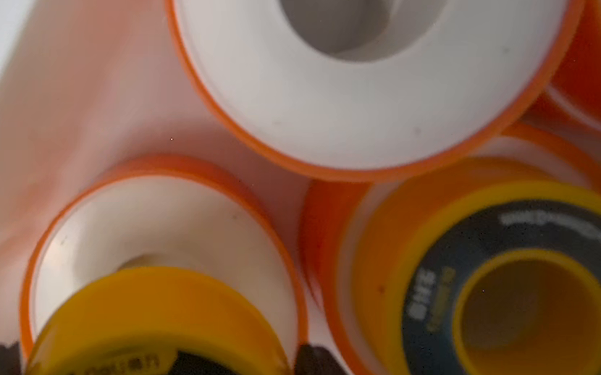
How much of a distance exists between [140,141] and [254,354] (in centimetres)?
7.2

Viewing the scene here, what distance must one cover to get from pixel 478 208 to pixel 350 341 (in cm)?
4.3

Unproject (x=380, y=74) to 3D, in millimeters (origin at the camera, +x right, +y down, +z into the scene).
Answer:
(14, -20, 96)

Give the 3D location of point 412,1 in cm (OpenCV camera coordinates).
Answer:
(2.1, -3.4, 10.2)

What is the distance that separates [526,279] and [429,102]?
46mm

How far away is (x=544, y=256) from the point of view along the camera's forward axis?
11.6cm

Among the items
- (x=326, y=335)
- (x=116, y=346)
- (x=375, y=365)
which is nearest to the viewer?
(x=116, y=346)

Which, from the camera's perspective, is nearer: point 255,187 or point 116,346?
point 116,346

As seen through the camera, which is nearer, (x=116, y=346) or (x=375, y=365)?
(x=116, y=346)

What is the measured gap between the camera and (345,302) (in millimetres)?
129

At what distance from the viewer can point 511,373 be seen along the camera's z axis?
0.123 metres

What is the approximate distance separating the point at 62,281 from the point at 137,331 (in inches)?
2.03

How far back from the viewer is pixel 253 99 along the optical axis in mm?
92

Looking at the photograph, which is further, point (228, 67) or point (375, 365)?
point (375, 365)

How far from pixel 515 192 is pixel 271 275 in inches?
2.08

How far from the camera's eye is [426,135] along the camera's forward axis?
0.329ft

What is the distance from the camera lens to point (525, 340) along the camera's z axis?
5.02 inches

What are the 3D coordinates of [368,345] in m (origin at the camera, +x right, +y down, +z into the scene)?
(0.013, 0.032, 0.128)

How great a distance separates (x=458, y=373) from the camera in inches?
4.66

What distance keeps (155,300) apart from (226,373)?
1.5 centimetres

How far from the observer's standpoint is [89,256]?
0.385ft

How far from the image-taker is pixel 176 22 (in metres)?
0.085

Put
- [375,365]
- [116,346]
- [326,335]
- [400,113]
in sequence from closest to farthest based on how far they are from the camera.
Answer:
[116,346]
[400,113]
[375,365]
[326,335]
